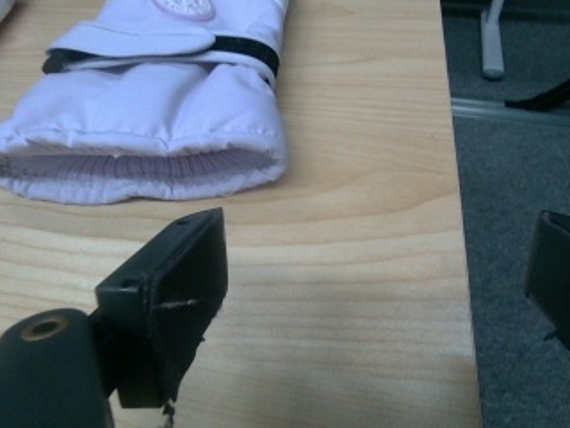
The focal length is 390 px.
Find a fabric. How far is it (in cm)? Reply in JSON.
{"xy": [150, 123], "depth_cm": 13.7}
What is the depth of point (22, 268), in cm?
13.7
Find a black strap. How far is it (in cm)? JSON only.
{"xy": [237, 45], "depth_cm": 17.3}
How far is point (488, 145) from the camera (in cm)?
108.8
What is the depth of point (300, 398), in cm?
10.8
